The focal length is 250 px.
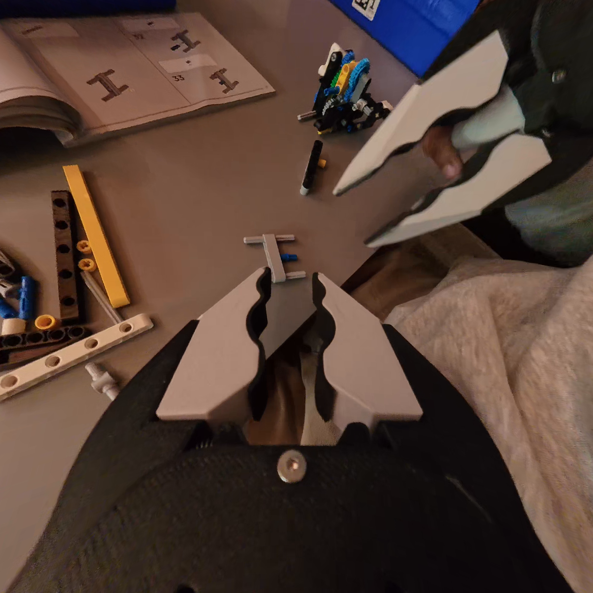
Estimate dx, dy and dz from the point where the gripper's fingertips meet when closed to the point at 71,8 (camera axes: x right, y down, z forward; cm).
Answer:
(-19.2, -23.0, 5.9)

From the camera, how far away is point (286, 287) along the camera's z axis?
180 millimetres

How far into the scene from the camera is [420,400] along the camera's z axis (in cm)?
6.7

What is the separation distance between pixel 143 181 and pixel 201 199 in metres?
0.040

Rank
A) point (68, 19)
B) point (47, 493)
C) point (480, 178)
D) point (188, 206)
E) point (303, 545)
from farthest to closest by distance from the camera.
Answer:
1. point (68, 19)
2. point (188, 206)
3. point (480, 178)
4. point (47, 493)
5. point (303, 545)

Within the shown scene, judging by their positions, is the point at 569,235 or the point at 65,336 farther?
the point at 569,235

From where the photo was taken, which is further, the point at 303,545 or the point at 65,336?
the point at 65,336

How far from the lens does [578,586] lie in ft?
0.282

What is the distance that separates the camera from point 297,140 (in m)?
0.244

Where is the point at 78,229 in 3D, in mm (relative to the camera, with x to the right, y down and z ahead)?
(-134, -41, 153)

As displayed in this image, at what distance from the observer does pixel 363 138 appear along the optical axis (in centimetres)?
27.7

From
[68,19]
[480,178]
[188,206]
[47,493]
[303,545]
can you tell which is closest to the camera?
[303,545]

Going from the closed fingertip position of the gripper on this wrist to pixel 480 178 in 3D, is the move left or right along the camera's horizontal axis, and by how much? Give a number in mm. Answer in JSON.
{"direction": "right", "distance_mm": 101}

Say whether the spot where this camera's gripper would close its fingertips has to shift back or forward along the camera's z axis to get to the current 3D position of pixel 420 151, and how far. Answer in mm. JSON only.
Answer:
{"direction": "forward", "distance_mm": 149}

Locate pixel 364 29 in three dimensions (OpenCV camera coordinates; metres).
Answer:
(0.104, -0.409, 0.380)

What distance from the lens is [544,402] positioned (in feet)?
0.390

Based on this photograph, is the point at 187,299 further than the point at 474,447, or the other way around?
the point at 187,299

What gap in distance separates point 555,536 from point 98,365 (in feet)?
0.683

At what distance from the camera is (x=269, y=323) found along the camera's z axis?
6.54 inches

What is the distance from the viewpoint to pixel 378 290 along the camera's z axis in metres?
0.208

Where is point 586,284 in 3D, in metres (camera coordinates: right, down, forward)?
(0.161, -0.007, 0.138)

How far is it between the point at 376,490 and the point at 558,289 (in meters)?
0.197

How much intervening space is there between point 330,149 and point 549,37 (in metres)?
0.162

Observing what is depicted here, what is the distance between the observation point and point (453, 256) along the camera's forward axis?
25.1cm

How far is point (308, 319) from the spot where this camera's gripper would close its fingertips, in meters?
0.042

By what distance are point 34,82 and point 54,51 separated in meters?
0.086

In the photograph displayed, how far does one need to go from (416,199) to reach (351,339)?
239 millimetres
